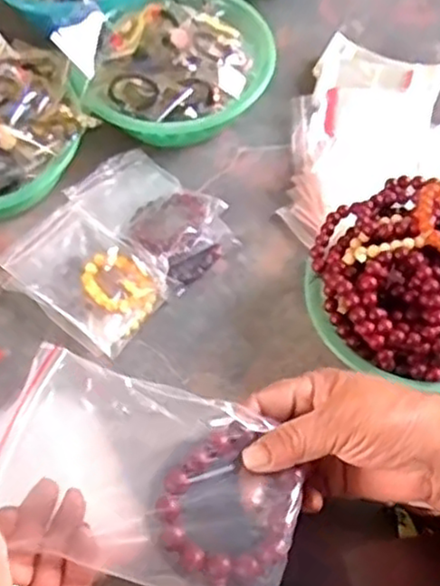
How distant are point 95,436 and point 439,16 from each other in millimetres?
767

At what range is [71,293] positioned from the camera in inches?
30.19

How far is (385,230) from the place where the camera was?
0.71 metres

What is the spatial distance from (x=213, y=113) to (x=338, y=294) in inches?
12.45

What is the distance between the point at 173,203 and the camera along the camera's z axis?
2.757 feet

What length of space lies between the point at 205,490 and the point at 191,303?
46.2 cm

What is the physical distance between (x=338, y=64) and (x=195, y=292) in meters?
0.35

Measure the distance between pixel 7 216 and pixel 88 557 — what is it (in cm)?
61.4

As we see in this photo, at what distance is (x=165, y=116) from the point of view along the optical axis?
871mm

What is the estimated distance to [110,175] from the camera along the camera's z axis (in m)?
0.86

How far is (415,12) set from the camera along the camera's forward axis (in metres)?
1.06

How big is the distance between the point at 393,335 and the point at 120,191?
14.71 inches

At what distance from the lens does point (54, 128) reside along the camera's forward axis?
2.705 feet

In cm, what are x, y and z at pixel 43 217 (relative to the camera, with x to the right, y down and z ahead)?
(-21.2, -8.3, 86.4)

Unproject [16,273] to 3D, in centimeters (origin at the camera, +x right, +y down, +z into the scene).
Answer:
(-22.7, -1.7, 78.7)

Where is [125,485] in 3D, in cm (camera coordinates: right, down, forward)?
(-9.4, 19.0, 65.3)

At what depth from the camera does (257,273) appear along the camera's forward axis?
2.688ft

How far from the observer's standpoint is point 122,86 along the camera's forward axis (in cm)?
89.5
